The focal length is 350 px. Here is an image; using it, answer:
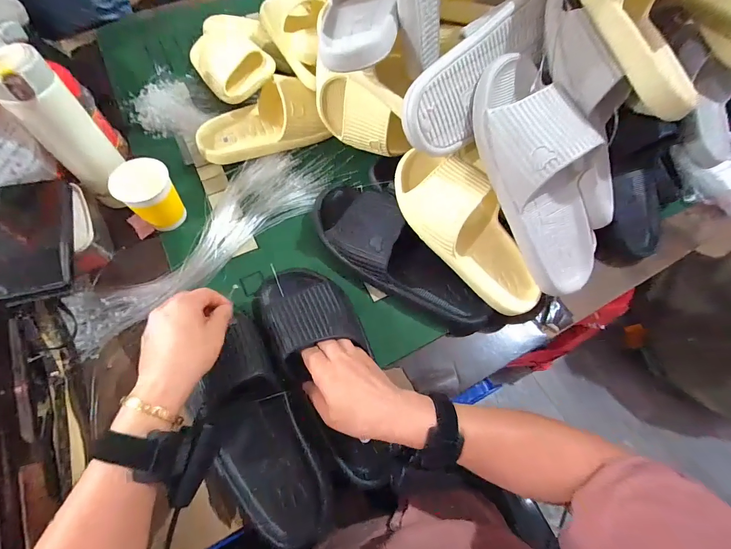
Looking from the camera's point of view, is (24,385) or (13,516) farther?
(24,385)

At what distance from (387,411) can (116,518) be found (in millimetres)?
225

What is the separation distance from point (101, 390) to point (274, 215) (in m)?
0.31

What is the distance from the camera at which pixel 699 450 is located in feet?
3.31

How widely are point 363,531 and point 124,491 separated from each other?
26.6cm

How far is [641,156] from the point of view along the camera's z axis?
0.48 m

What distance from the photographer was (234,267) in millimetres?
493

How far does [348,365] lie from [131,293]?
314 mm

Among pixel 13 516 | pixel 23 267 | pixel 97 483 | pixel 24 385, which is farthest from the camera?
pixel 23 267

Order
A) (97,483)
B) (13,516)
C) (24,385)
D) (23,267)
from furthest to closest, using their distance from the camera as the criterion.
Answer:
(23,267)
(24,385)
(13,516)
(97,483)

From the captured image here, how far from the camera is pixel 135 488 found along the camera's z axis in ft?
0.87

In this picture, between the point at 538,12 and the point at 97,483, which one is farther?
the point at 538,12

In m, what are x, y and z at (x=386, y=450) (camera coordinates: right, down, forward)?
(0.023, 0.195, 0.383)

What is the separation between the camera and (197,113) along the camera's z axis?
1.971ft

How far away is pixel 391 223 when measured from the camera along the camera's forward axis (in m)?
0.46

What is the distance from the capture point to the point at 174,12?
73.4 centimetres

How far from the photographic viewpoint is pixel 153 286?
1.519 ft

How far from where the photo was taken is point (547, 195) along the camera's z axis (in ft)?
1.34

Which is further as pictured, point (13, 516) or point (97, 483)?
point (13, 516)

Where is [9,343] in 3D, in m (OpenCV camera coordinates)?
(-0.400, 0.077, 0.389)

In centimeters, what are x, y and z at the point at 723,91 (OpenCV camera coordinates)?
(54.1, -27.6, 52.4)

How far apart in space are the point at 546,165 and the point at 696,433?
1.40 m

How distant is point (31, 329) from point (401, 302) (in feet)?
1.48
